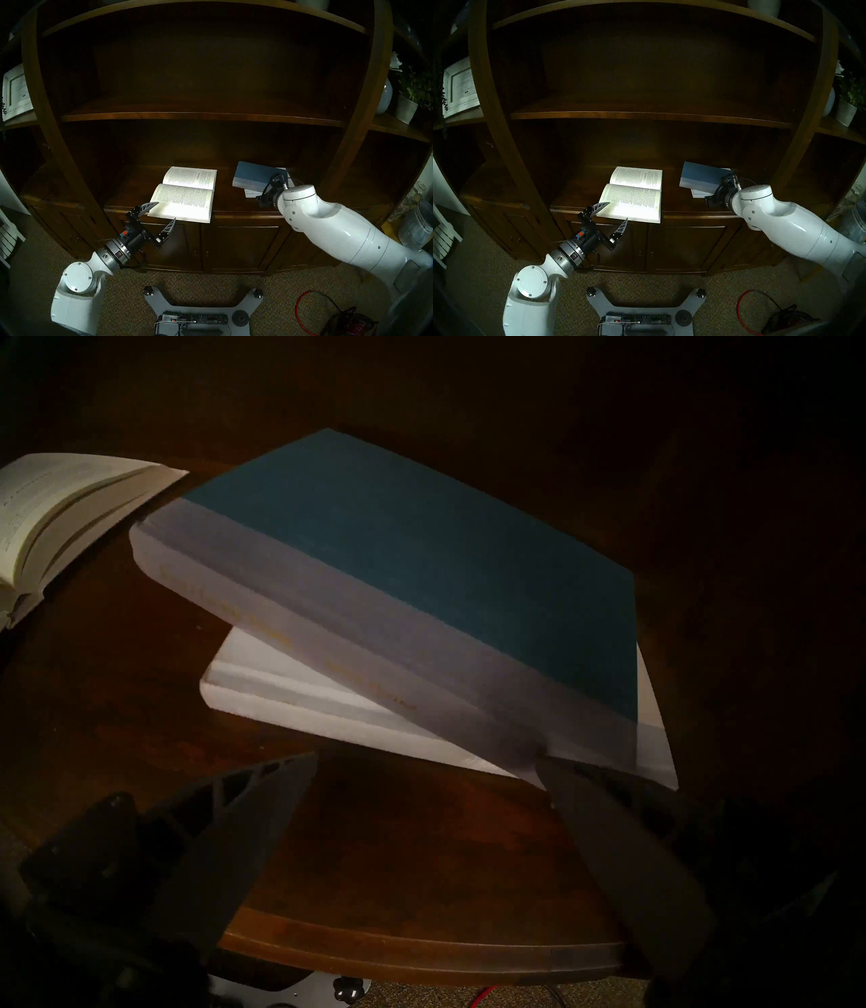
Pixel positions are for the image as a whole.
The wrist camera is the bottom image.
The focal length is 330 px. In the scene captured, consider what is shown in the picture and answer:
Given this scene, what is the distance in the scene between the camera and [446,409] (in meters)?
0.21

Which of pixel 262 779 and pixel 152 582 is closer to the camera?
pixel 262 779

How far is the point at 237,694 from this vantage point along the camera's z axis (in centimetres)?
13.3

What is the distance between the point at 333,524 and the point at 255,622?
6.0 centimetres

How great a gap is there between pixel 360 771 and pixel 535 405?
0.25 m

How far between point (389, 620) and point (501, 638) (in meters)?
0.05

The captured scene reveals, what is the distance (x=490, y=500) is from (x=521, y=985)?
25.5 centimetres

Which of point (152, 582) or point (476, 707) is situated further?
point (152, 582)

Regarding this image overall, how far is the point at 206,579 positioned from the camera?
13.0 cm

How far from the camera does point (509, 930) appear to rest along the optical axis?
123mm

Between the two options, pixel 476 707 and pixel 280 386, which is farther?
pixel 280 386

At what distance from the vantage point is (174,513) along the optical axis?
135mm

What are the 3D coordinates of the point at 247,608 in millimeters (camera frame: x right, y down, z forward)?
(-75, -25, 132)

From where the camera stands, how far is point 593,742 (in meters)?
0.12

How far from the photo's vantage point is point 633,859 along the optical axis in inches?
2.49

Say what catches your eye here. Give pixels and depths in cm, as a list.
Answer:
- blue book (422, 561): 15.2 cm
- white book (299, 696): 13.9 cm

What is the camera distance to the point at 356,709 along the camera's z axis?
0.469 ft

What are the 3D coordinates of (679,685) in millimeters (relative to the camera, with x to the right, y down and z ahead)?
(145, 9, 174)
